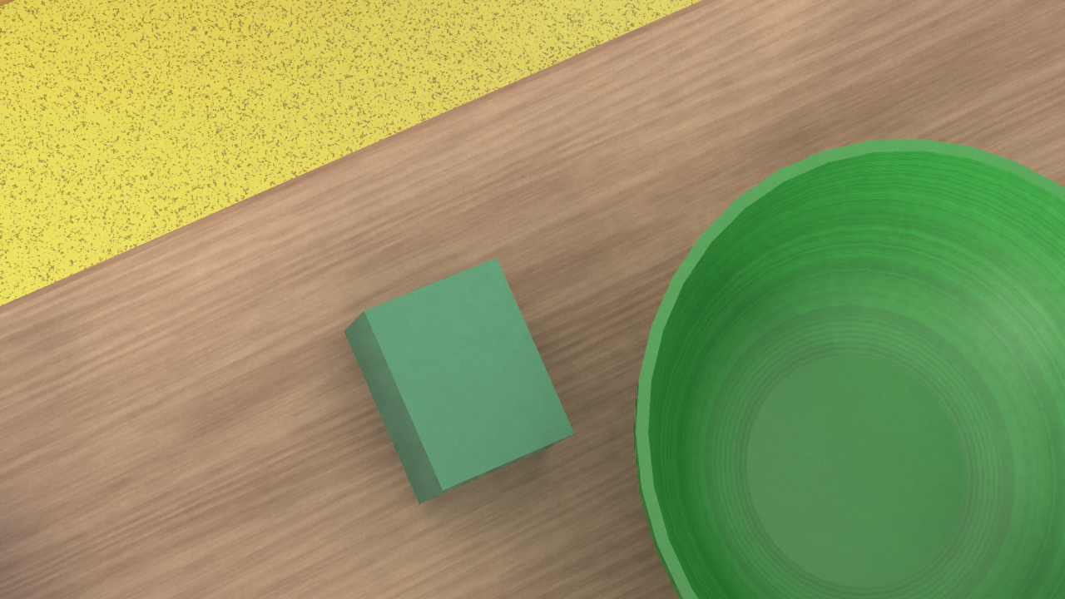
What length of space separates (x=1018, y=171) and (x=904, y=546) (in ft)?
0.328

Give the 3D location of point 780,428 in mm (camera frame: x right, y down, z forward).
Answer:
(63, 33, 649)

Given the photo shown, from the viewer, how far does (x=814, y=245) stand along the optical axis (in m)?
0.644

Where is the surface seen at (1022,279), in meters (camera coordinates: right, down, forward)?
(0.124, -0.005, 0.651)

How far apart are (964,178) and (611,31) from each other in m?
1.015

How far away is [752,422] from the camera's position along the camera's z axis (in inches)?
25.50

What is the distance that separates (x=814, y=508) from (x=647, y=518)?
0.072m

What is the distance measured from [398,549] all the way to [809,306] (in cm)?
12.3

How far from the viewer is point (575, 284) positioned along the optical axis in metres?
0.647

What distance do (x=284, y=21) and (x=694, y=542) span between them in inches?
39.46

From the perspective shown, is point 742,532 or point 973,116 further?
point 973,116

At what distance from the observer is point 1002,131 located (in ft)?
2.257

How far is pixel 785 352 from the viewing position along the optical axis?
653 mm

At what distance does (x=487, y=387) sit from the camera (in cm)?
60.9

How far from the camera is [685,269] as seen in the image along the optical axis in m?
0.599

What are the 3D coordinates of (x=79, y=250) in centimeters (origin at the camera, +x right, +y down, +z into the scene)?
(-26.8, -2.9, 151.7)

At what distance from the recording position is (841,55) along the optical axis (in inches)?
26.77

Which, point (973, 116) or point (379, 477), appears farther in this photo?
point (973, 116)

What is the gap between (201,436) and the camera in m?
0.615

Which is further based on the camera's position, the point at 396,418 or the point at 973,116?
the point at 973,116
